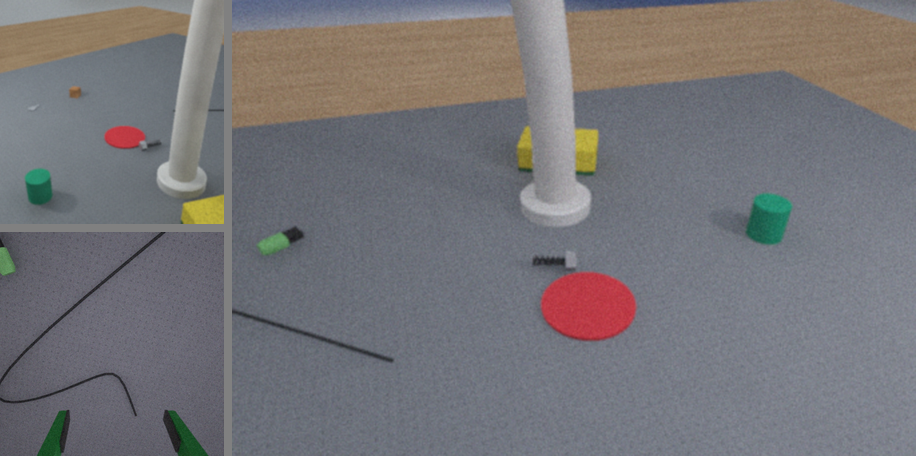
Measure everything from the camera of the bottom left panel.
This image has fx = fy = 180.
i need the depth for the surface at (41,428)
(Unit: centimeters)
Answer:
31.0
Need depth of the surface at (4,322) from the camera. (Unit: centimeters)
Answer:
23.7
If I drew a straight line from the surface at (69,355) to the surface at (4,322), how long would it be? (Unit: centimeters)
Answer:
10.1
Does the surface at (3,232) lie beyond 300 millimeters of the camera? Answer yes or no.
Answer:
No.
